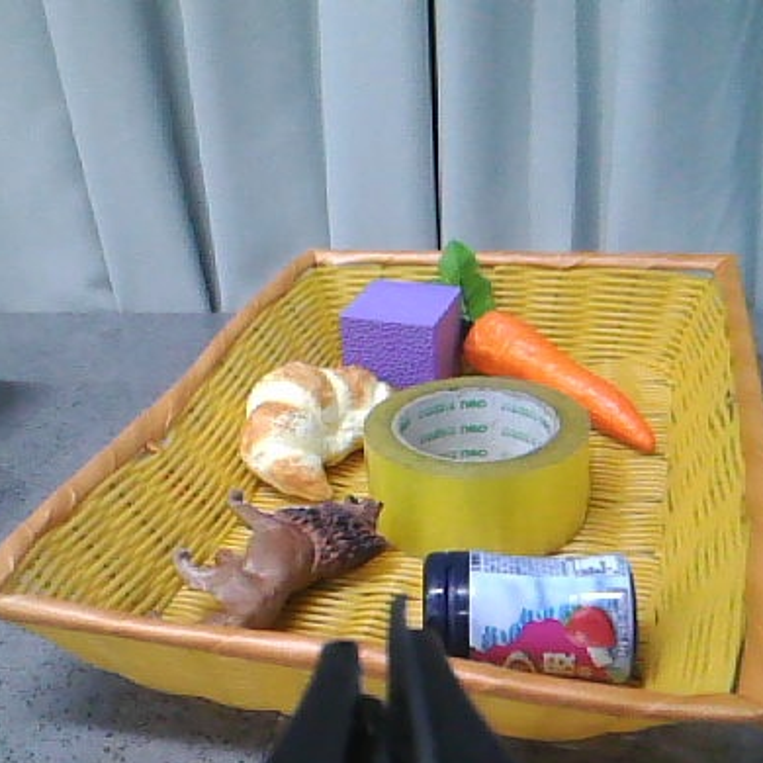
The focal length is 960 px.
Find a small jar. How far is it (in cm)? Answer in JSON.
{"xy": [554, 615], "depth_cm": 35.7}
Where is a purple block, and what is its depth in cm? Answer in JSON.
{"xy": [402, 327], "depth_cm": 55.3}
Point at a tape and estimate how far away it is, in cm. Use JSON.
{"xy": [454, 480], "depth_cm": 43.0}
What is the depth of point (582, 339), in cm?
62.7
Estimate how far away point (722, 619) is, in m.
0.347
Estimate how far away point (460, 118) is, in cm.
69.9
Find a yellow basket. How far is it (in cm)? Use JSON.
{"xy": [85, 576], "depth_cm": 40.3}
